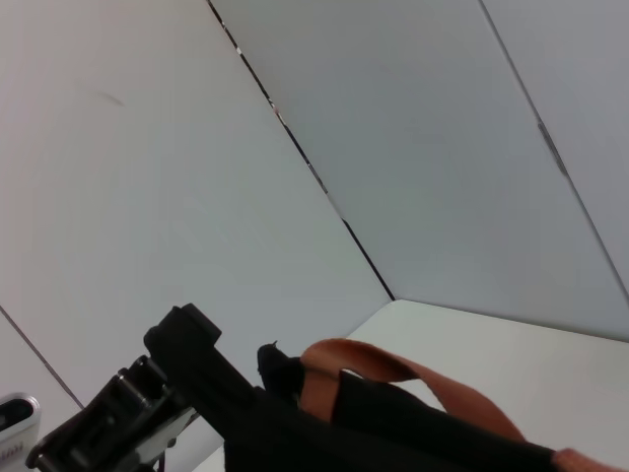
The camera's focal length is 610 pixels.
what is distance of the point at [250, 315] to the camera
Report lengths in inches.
Estimated at 31.5 inches.
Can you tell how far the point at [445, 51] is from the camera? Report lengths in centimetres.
About 49.9 centimetres.
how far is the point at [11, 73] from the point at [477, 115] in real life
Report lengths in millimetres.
I'd say 496 millimetres.
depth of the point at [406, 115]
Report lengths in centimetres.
I'd say 58.9 centimetres.
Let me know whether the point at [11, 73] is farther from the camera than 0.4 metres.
Yes.
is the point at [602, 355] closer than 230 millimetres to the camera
No.
